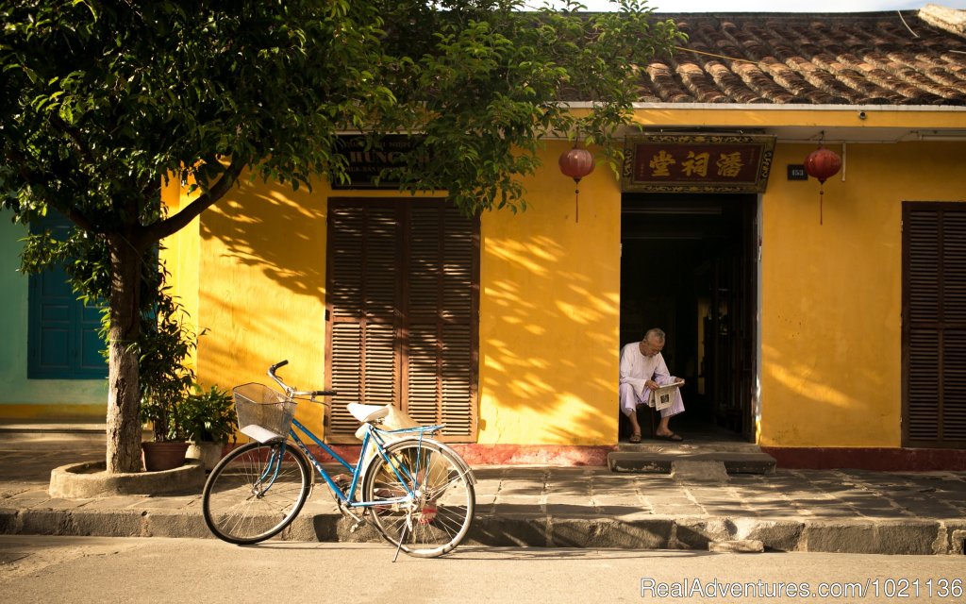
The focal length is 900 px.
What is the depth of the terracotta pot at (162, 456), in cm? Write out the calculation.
Edge pixels: (141, 446), (189, 444)
Physical size ≈ 41.4 cm
Size in pixels = √((189 - 141)² + (446 - 444)²) = 48 px
Depth = focal length · physical size / size in pixels = 900 · 41.4 / 48 = 776.2 cm
